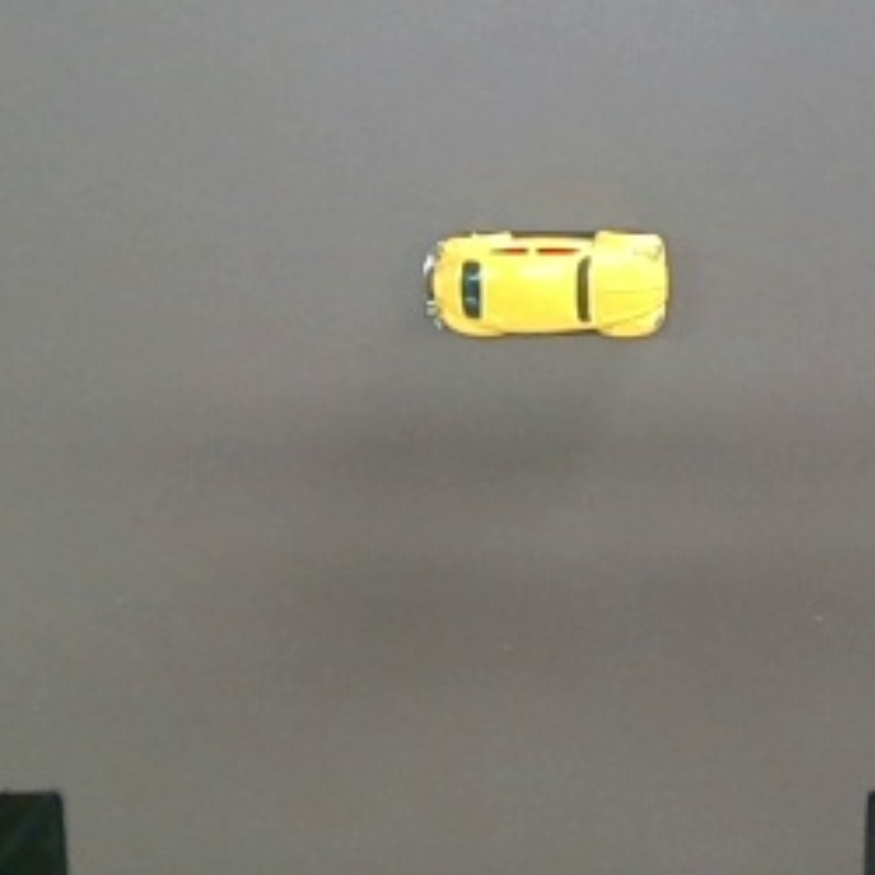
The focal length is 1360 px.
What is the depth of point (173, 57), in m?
0.624
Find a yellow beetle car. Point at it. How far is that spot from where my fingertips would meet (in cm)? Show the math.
Where the fingertips would meet: pixel (471, 818), depth ≈ 16.4 cm
Yellow beetle car: pixel (488, 281), depth ≈ 60.3 cm
Forward = object depth − fingertip depth = 60.3 − 16.4 = 43.9 cm
Right of the fingertips ≈ -2.0 cm
Down from the fingertips ≈ -7.3 cm
Total distance = √(forward² + right² + down²) = √(43.9² + (-2.0)² + (-7.3)²) = 44.5 cm
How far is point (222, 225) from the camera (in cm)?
63.5
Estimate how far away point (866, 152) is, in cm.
62.2
